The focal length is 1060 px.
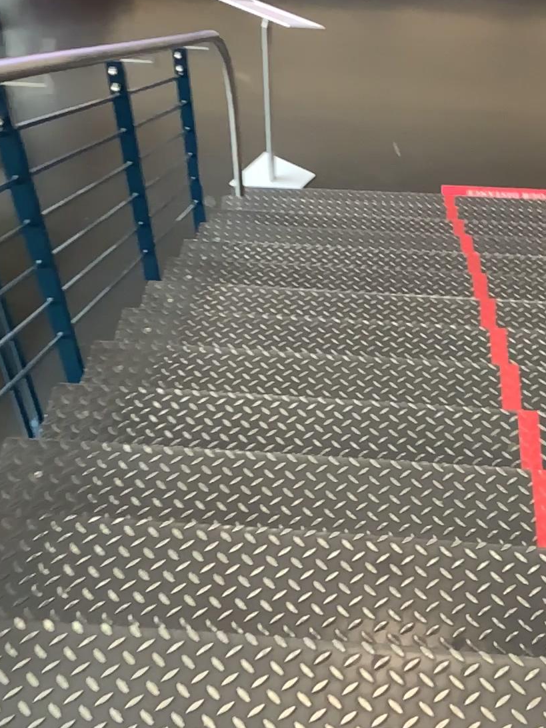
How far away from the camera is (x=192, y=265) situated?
155 inches

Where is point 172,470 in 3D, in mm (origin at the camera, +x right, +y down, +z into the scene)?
(-212, 222, 2250)

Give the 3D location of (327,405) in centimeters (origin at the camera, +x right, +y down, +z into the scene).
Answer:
(13, 10, 259)

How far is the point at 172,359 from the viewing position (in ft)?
9.59

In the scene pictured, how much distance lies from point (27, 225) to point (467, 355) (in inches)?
49.6

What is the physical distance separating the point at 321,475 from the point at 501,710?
0.80 m

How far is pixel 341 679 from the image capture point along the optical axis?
1.56 metres

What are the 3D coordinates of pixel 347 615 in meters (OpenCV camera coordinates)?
(0.12, 0.41, 1.74)

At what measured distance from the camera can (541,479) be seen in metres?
2.08

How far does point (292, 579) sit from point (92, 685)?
42 cm

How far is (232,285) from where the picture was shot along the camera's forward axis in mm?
3665

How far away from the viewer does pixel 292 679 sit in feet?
5.14

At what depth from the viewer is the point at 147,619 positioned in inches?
67.8

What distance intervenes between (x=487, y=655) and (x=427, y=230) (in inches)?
122

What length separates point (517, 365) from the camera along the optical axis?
9.64ft

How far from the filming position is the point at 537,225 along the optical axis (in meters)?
4.71
